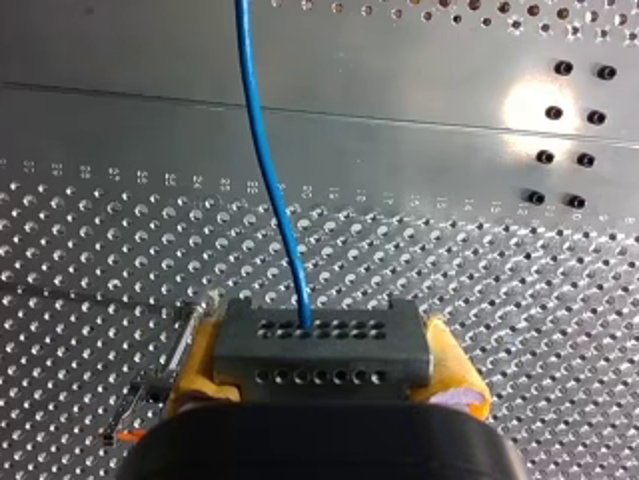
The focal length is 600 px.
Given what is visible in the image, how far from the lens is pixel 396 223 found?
0.449m

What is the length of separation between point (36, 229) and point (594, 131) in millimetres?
409

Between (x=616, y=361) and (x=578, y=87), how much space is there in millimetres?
219

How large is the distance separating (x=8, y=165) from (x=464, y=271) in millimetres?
342

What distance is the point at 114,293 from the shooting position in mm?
459

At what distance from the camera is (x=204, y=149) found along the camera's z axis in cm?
43.0

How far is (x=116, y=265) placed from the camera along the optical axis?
453mm

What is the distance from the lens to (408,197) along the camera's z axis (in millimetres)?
443

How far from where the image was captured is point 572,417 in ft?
1.633

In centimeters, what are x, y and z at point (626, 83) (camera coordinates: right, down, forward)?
(21.1, -10.8, 42.3)

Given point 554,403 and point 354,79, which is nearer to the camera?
point 354,79

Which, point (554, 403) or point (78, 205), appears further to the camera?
point (554, 403)

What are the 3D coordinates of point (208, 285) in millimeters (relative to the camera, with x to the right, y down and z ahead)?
(-85, 35, 459)

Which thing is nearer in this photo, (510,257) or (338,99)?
(338,99)

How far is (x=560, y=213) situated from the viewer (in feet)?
1.471

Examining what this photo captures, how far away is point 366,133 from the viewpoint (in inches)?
16.89

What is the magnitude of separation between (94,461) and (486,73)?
43.5 cm
